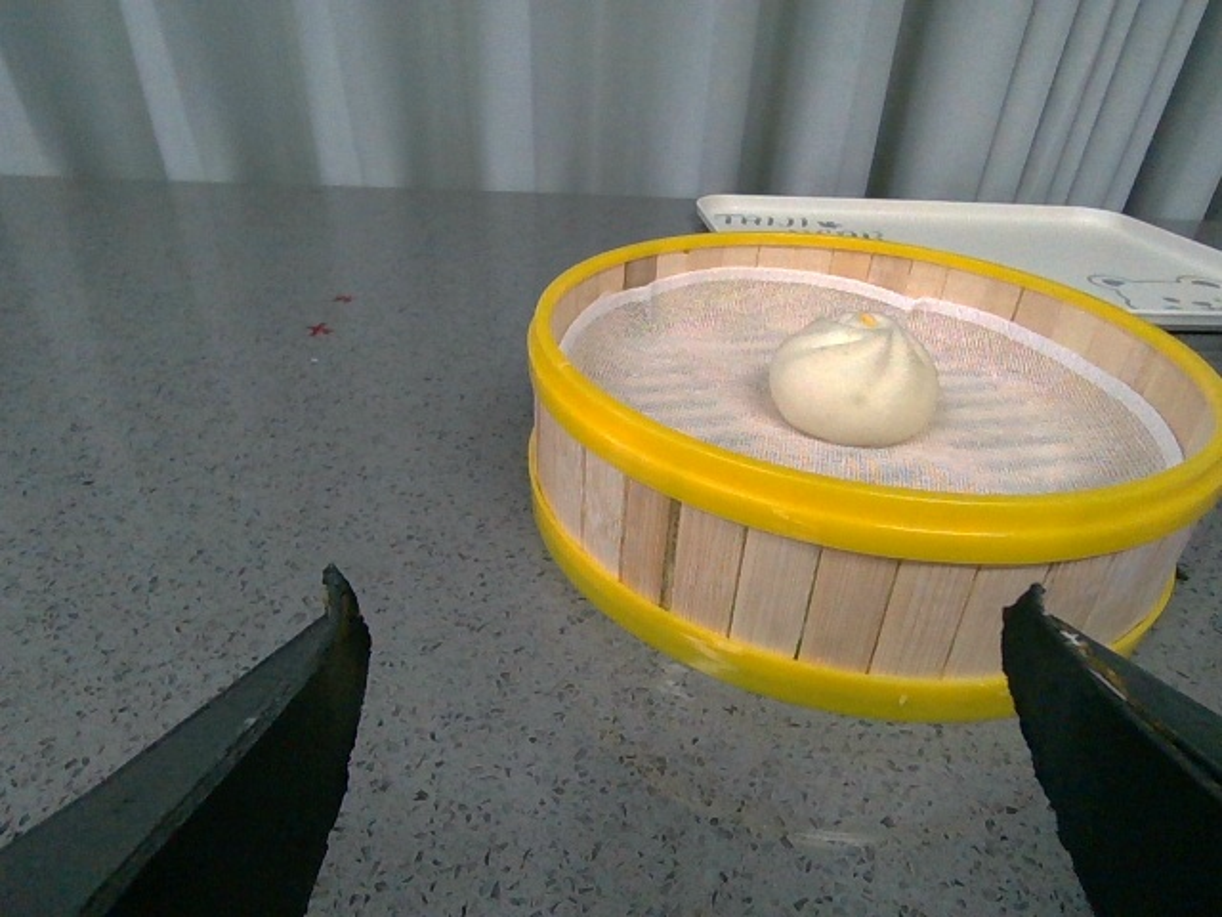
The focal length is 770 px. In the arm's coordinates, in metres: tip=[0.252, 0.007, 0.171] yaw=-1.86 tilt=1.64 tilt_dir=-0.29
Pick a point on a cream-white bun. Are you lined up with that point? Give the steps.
Cream-white bun: pixel (854, 381)
Going straight down, the gripper lands: below the image
Error right in the image: about 0.072 m
Error up in the image: about 0.156 m
Image right, in the arm's axes = (cos(yaw), sin(yaw)) = (cos(-1.86), sin(-1.86)) = (-0.285, -0.958)
Image up, in the arm's axes = (-sin(yaw), cos(yaw)) = (0.958, -0.285)
Move = error right * image right + error up * image up = 0.072 * (-0.285, -0.958) + 0.156 * (0.958, -0.285) = (0.129, -0.113) m
New position = tip + move = (0.252, 0.007) + (0.129, -0.113) = (0.381, -0.106) m
Distance to move = sqrt(0.129^2 + (-0.113)^2) = 0.171 m
Lined up (within 0.02 m)? 0.171 >= 0.02, so no
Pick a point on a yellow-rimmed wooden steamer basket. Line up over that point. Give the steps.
Yellow-rimmed wooden steamer basket: pixel (841, 583)
Going straight down, the gripper lands: below the image
Error right in the image: about 0.046 m
Error up in the image: about 0.066 m
Image right, in the arm's axes = (cos(yaw), sin(yaw)) = (cos(-1.86), sin(-1.86)) = (-0.285, -0.958)
Image up, in the arm's axes = (-sin(yaw), cos(yaw)) = (0.958, -0.285)
Move = error right * image right + error up * image up = 0.046 * (-0.285, -0.958) + 0.066 * (0.958, -0.285) = (0.050, -0.063) m
New position = tip + move = (0.252, 0.007) + (0.050, -0.063) = (0.302, -0.056) m
Distance to move = sqrt(0.050^2 + (-0.063)^2) = 0.080 m
Already lined up (within 0.02 m)? 0.080 >= 0.02, so no
